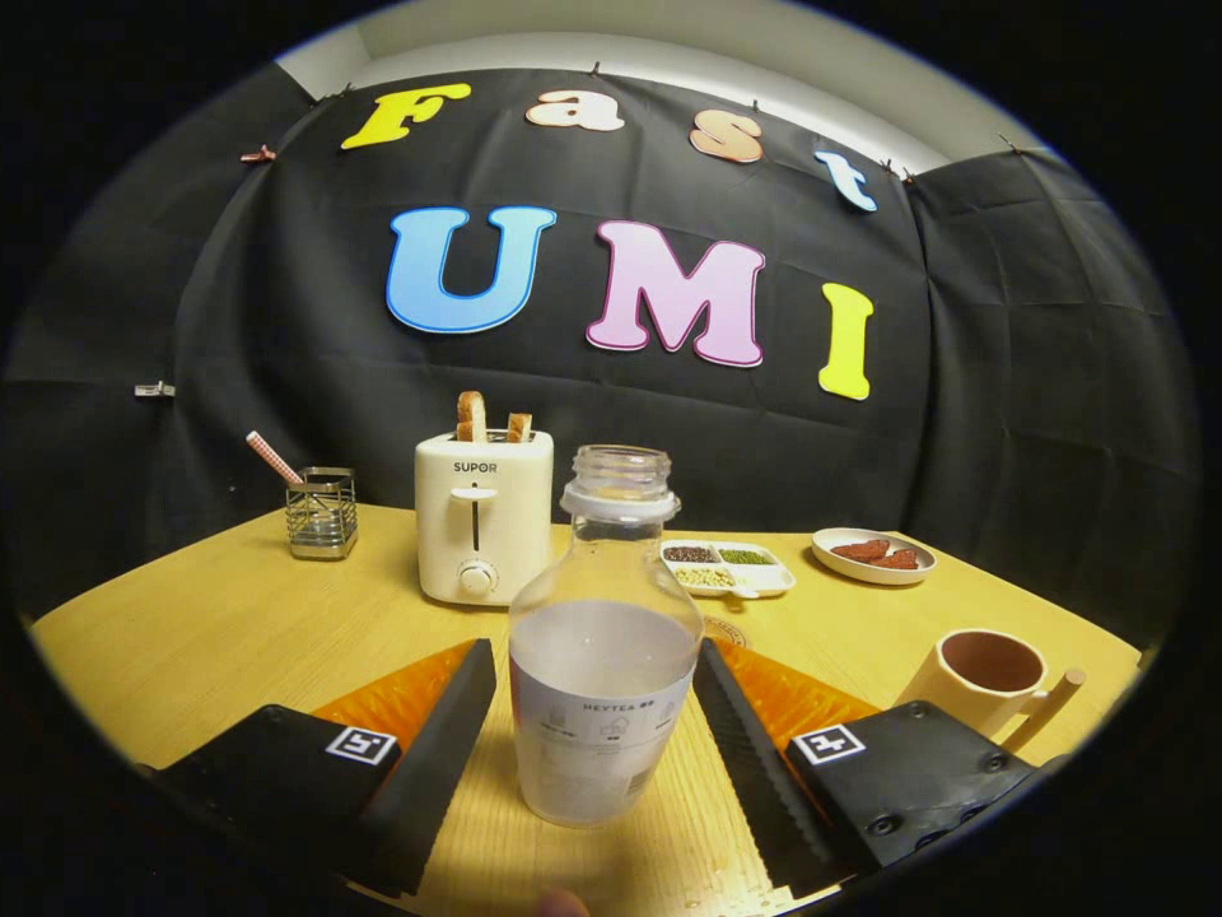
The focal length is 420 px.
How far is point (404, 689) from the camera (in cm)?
9.9
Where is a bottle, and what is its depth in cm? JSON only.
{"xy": [607, 625], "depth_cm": 10.8}
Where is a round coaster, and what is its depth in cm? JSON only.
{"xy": [721, 628], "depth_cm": 34.4}
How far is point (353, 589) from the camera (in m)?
0.334
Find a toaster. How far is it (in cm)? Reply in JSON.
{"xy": [483, 482], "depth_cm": 30.9}
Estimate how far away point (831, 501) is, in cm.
82.9
